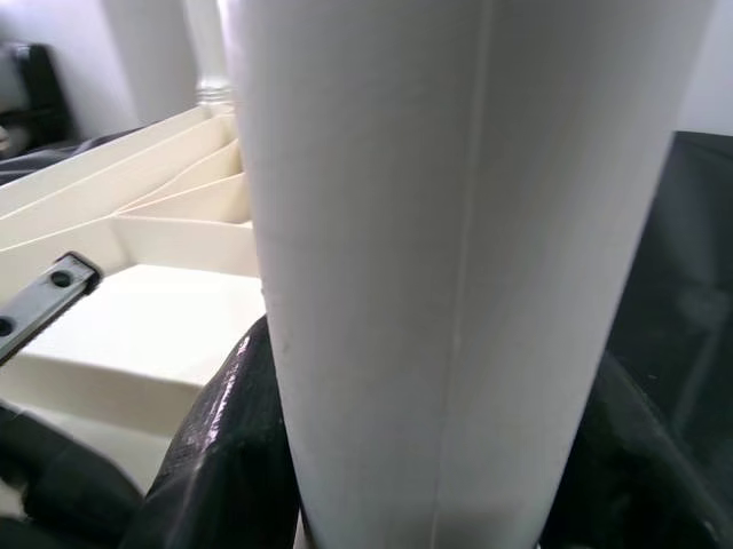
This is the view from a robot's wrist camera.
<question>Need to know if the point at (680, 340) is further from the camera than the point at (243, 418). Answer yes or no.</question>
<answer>yes</answer>
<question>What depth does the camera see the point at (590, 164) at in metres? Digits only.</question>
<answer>0.051</answer>
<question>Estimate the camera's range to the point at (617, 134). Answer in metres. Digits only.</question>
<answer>0.050</answer>
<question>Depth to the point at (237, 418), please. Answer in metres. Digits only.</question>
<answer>0.057</answer>
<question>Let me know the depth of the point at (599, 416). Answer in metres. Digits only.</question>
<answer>0.057</answer>
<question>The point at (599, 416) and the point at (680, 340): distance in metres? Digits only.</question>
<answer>0.282</answer>
